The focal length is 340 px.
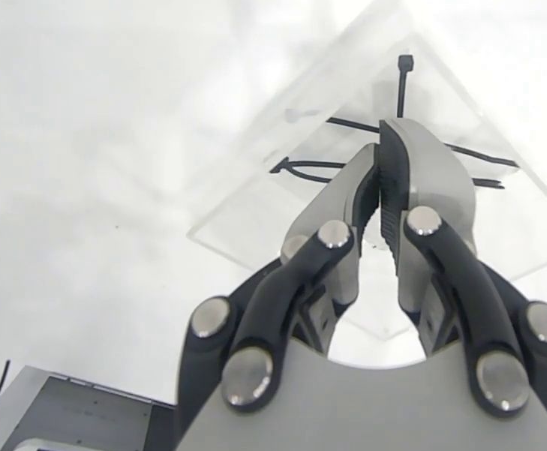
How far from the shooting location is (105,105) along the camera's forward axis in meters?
0.14

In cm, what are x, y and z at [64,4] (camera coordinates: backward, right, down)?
(-11.5, -6.4, -7.0)

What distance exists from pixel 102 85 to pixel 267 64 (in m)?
0.06

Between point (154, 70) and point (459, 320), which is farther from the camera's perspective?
point (154, 70)

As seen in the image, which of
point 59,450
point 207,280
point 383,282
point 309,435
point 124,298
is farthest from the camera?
point 59,450

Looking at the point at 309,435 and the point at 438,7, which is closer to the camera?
the point at 309,435

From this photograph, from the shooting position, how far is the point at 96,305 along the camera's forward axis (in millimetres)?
250

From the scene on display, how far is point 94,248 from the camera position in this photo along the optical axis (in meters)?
0.21

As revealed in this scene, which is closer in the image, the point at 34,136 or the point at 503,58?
the point at 503,58

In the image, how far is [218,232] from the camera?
7.23 inches

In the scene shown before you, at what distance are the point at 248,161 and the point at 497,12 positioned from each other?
11.0 centimetres

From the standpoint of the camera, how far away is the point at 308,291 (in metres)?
0.08

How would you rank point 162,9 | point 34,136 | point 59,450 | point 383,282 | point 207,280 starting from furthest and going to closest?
1. point 59,450
2. point 207,280
3. point 383,282
4. point 34,136
5. point 162,9

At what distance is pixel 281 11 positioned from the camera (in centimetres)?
9.7

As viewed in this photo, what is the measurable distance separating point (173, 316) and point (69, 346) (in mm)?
84

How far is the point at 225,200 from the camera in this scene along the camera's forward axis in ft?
0.55

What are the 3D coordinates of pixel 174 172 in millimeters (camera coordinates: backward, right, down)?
(-159, -40, -24)

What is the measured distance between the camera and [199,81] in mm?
123

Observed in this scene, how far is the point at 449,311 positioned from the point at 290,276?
36 millimetres

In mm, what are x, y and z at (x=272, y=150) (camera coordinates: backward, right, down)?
(-139, 0, -31)

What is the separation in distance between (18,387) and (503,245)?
1.659 ft

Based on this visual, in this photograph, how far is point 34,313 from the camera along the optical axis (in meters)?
0.27

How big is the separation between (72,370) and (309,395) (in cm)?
30.0
